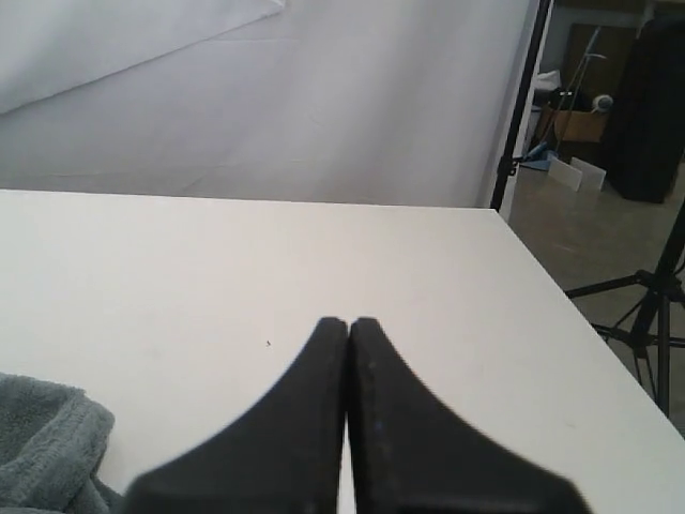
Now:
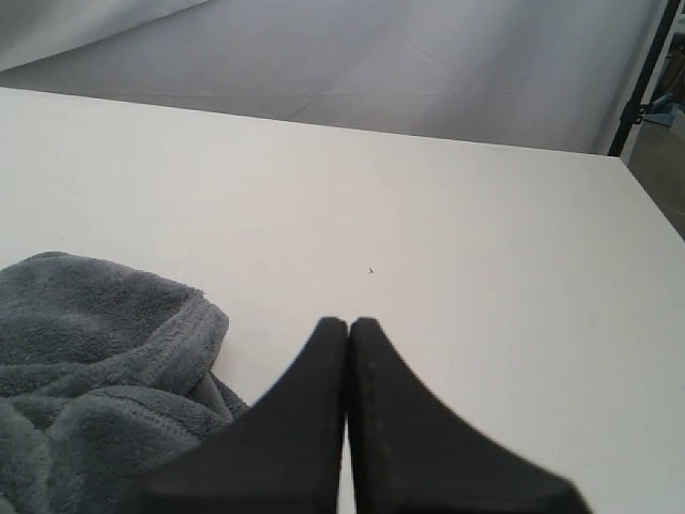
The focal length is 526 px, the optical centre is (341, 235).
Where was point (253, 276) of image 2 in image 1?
[144, 364]
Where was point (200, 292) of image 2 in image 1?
[81, 391]
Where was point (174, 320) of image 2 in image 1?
[50, 427]
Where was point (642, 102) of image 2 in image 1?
[514, 155]
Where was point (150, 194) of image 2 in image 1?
[29, 286]
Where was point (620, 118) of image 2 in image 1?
[496, 172]
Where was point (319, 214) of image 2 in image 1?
[215, 290]
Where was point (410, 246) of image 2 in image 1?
[307, 313]
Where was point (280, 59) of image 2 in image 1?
[174, 133]
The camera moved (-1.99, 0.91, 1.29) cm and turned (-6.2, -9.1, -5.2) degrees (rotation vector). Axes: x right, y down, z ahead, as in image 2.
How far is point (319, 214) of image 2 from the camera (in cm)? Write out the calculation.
Same point in image 1: (215, 290)
Lens distortion: small
Without the rotation = (215, 290) rotated by (6.2, 9.1, 5.2) degrees = (299, 225)
Parallax in x = 299 - 319 = -20 px
Pixels from centre = 299 - 341 = -42 px
Depth = (focal length · move right - pixels from centre · move ahead) / parallax = (526 · (-1.99) - (-42) · 1.29) / (-20) = (-1046.74 - (-54.18)) / (-20) = -992.56 / (-20) = 49.6 cm
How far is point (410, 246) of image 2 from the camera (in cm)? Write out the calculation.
Same point in image 1: (307, 313)
Lens distortion: small
Without the rotation = (307, 313) rotated by (6.2, 9.1, 5.2) degrees = (386, 256)
Parallax in x = 386 - 410 = -24 px
Pixels from centre = 386 - 341 = 45 px
Depth = (focal length · move right - pixels from centre · move ahead) / parallax = (526 · (-1.99) - 45 · 1.29) / (-24) = (-1046.74 - 58.05) / (-24) = -1104.79 / (-24) = 46.0 cm
